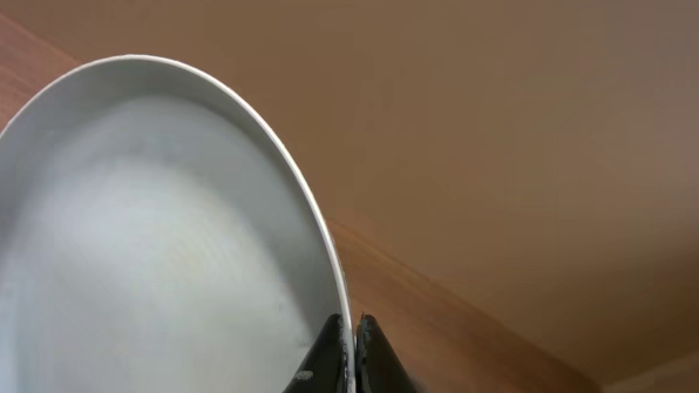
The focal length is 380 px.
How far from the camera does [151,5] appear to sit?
482 millimetres

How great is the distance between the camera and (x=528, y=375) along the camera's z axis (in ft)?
2.36

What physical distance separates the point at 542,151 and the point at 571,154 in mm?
43

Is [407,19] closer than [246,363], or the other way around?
[246,363]

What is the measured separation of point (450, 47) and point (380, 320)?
395mm

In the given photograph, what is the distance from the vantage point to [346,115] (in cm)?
54.9

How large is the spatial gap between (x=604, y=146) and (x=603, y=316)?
0.40 metres

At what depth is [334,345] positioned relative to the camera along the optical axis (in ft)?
0.25

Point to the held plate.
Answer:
(155, 239)

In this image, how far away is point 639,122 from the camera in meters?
0.52

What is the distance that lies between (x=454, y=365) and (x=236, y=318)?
0.57 meters

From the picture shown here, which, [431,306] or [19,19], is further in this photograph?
[431,306]

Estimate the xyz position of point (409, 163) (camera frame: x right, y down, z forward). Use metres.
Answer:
(0.093, -0.051, 0.588)

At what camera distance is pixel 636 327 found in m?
0.76

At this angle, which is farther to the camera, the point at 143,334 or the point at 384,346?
the point at 143,334

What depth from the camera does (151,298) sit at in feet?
0.45

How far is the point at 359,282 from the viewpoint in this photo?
1.966 ft

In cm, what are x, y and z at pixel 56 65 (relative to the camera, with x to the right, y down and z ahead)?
(-39.5, -17.7, 50.8)
